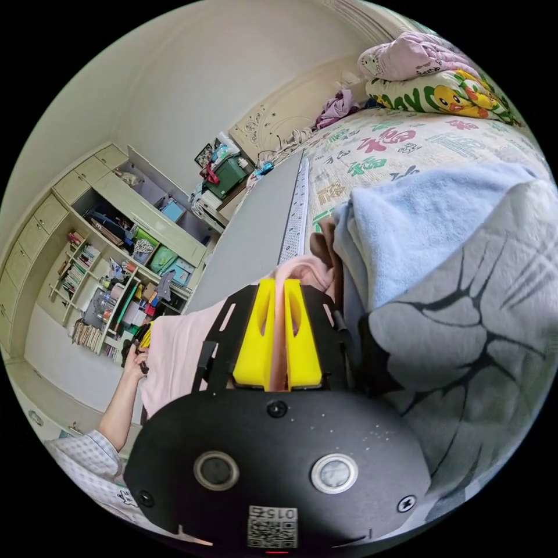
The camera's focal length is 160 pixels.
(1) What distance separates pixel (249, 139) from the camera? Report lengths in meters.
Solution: That's 1.659 m.
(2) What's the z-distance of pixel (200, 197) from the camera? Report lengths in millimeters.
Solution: It's roughly 1978 mm from the lens.
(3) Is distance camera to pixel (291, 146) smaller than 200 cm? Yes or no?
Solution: yes
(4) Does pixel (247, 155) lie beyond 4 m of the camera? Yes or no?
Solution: no
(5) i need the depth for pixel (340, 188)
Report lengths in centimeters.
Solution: It's 39.9 cm away.
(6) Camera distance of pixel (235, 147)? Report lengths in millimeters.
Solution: It's about 1755 mm away.
